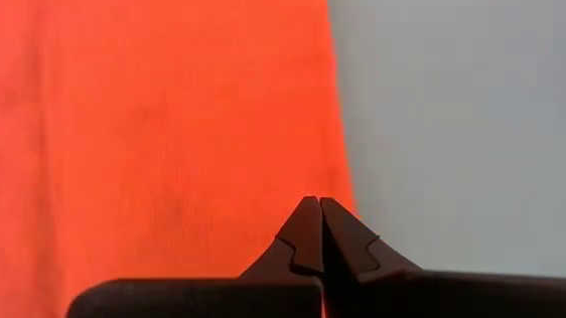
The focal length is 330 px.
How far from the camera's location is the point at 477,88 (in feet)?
0.58

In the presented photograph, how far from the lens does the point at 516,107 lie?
0.18m

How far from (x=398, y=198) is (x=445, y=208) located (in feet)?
0.08

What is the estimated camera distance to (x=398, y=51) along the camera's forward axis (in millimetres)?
181

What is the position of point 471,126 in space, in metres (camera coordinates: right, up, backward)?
(0.101, 0.018, -0.174)

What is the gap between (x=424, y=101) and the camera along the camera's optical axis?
176 millimetres

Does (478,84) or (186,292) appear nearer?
(186,292)

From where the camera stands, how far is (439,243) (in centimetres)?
16.3

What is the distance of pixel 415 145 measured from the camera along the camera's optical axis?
172mm

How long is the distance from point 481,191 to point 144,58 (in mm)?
194

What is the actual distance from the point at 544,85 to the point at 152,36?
22.0 centimetres

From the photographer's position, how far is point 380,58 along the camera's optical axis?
180 millimetres

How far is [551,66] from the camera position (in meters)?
0.18

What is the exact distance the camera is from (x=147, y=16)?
183 mm

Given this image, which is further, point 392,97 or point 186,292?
point 392,97

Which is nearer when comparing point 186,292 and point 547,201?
point 186,292

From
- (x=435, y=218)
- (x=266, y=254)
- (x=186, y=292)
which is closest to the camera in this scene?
(x=186, y=292)

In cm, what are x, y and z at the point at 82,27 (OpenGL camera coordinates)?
(-11.4, 7.5, -18.2)

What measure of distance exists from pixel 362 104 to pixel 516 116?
0.08 m

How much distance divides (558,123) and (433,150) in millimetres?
73

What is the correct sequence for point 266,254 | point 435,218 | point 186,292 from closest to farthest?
point 186,292, point 266,254, point 435,218

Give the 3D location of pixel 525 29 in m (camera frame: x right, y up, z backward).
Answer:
(0.139, 0.074, -0.185)

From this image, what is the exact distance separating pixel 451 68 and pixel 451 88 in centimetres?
1.1
